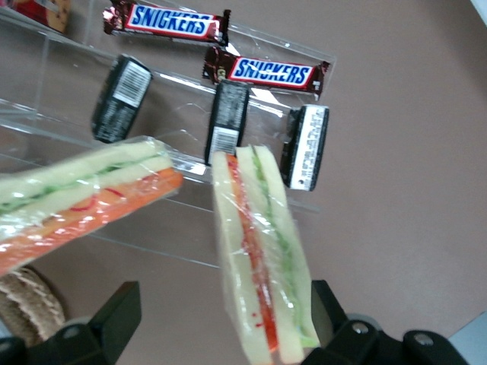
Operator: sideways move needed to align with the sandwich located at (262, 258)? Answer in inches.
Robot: 0.8 in right
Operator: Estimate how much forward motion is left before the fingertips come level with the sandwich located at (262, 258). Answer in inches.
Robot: 1.2 in
